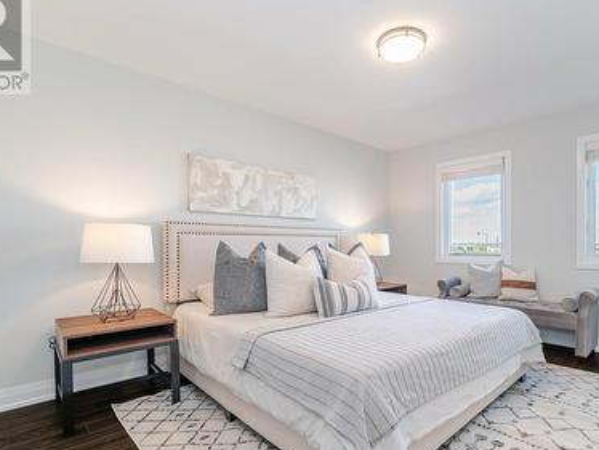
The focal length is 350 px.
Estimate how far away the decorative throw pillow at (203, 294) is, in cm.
294.8
